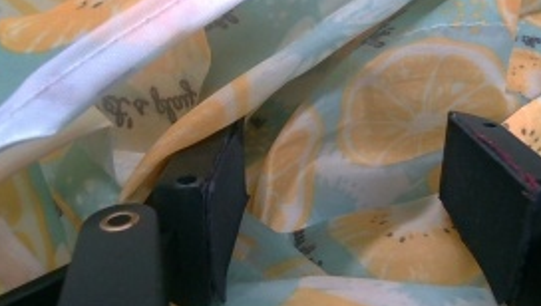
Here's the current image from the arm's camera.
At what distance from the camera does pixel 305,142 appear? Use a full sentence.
Pixel 305,142 appears at a camera distance of 116mm.
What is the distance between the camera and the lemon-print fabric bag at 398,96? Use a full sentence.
The range from the camera to the lemon-print fabric bag at 398,96 is 113mm.
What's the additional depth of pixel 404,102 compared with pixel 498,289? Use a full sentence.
Along the optical axis, pixel 404,102 lies beyond pixel 498,289 by 37mm.
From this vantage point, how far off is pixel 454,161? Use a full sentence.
The camera sees pixel 454,161 at a depth of 89mm.
